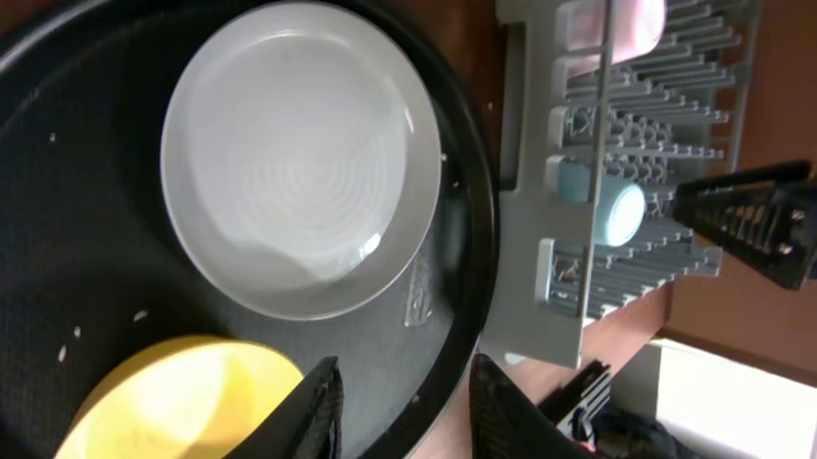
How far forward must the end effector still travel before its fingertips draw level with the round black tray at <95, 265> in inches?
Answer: 3.9 inches
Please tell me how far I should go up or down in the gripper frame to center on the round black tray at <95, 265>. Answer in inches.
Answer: down by 1.2 inches
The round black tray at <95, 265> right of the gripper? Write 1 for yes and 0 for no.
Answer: 0
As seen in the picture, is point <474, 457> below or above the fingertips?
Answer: below
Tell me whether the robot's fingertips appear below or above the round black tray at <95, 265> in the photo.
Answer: below
